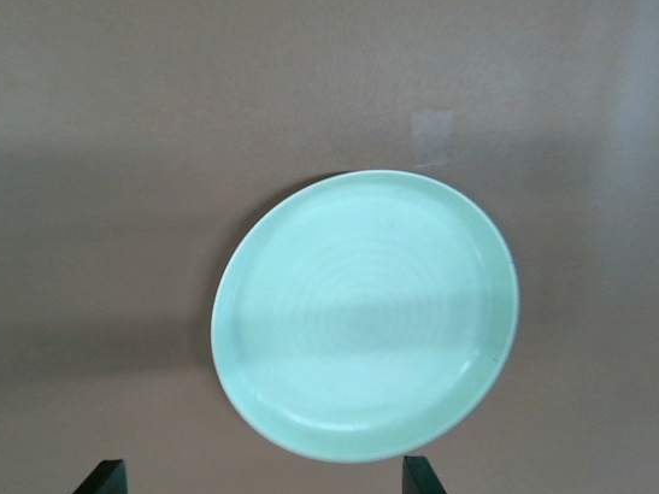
Is the breadth of the plate smaller than 80 mm?
=> nope
